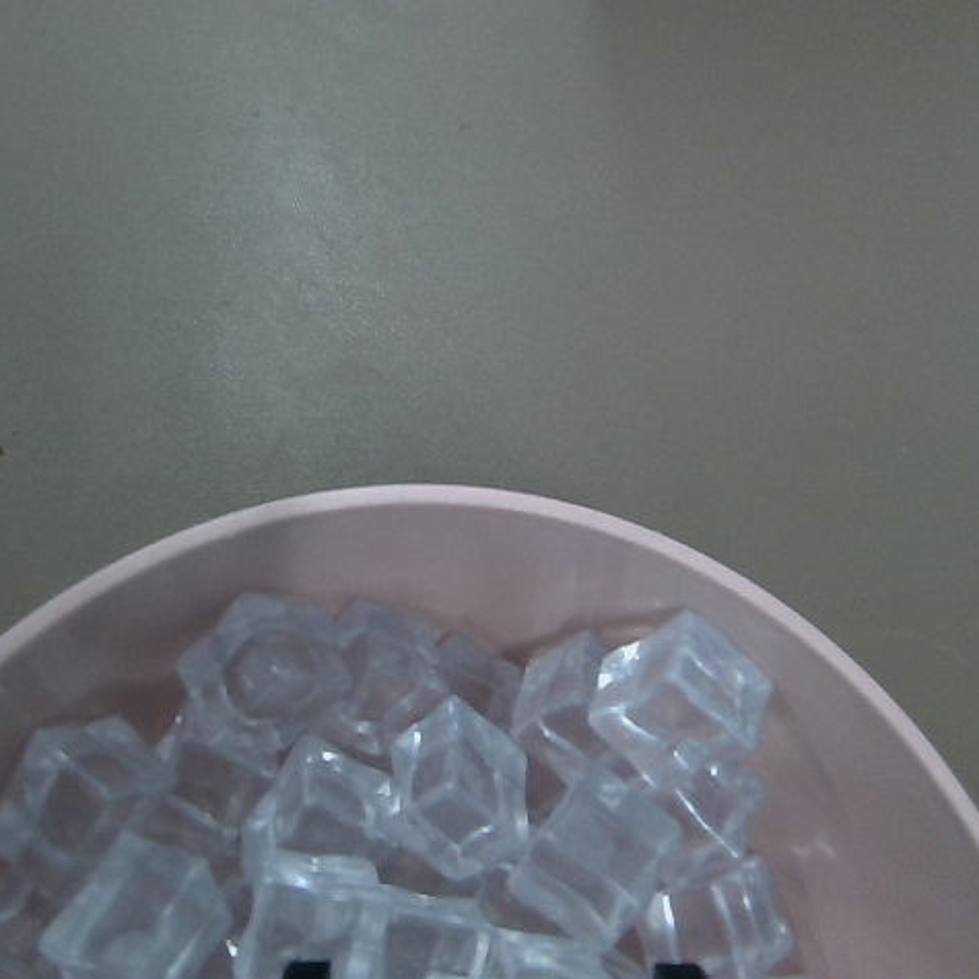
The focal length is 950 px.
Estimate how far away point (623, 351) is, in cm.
29.3
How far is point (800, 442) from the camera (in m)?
0.29
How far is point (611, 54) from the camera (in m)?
0.33
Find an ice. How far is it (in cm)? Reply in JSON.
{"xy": [681, 699], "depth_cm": 17.2}
